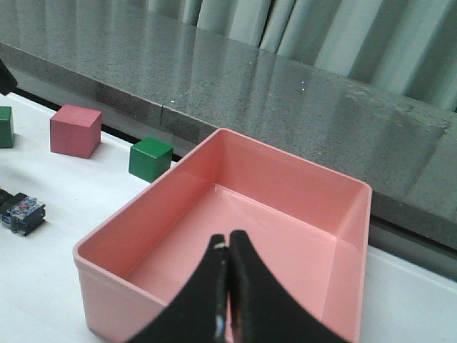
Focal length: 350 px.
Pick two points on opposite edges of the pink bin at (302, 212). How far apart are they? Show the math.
Physical span ≈ 29.5 cm
Edge pixels: (88, 235), (367, 234)
Span in the image = √((367 - 88)² + (235 - 234)²) = 279 px
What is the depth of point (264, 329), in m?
0.064
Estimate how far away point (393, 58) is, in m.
1.051
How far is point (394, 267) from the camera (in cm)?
52.0
